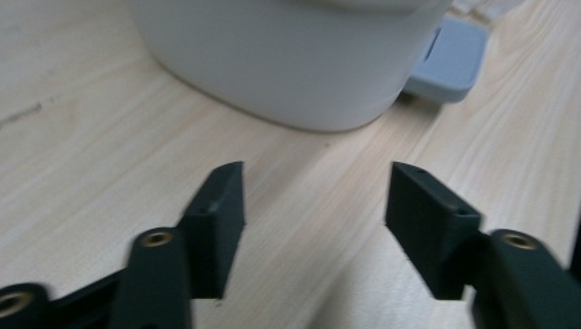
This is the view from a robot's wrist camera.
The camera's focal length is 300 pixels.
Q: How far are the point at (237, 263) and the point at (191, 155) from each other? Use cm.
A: 6.4 centimetres.
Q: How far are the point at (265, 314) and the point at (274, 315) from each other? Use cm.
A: 0.4 centimetres.
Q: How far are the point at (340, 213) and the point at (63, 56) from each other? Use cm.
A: 20.4 centimetres.
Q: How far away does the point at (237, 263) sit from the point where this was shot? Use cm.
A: 13.0 centimetres.
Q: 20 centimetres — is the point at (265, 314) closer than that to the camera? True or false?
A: True.
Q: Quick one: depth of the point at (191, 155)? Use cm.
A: 15.9 centimetres.
